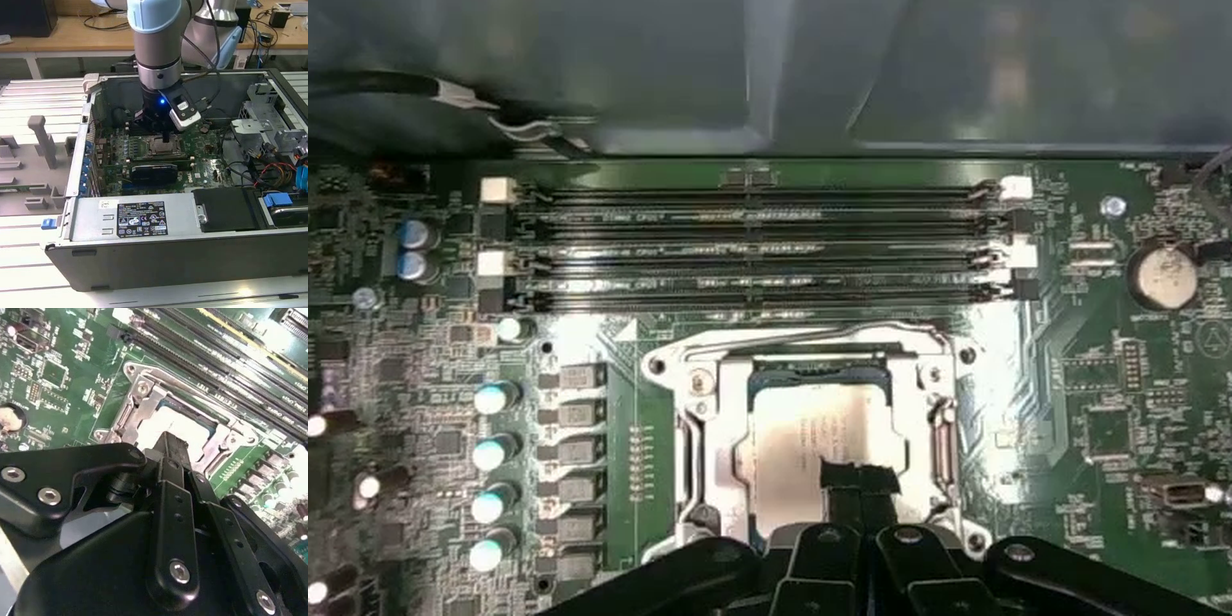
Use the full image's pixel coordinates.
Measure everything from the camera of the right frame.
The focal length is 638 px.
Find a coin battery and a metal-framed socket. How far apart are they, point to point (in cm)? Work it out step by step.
Coin battery: at (1164, 275), depth ≈ 20.4 cm
Metal-framed socket: at (681, 410), depth ≈ 18.5 cm
Offset in the image plane ≈ 15.6 cm
Depth offset = 20.4 - 18.5 = 1.9 cm
Distance = sqrt(offset in the image plane^2 + depth offset^2) = sqrt(15.6^2 + 1.9^2) = 15.7 cm
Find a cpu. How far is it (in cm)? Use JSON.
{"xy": [800, 437], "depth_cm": 18.4}
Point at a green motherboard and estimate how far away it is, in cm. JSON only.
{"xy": [1077, 386], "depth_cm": 20.3}
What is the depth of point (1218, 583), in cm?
20.0
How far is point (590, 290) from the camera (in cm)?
18.9
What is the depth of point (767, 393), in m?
0.185
